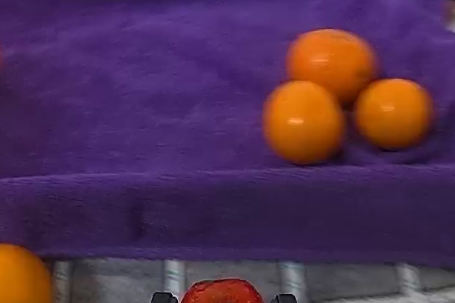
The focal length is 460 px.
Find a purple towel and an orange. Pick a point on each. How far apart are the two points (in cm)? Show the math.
Purple towel: pixel (113, 133), depth ≈ 20.6 cm
Orange: pixel (303, 117), depth ≈ 17.5 cm
Difference in the image plane ≈ 8.2 cm
Depth difference = 20.6 − 17.5 = 3.1 cm
Total distance = √(difference in the image plane² + depth difference²) = √(8.2² + 3.1²) = 8.8 cm
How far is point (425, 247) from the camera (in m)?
0.151
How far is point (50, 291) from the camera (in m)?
0.145
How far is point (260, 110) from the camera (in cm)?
21.0
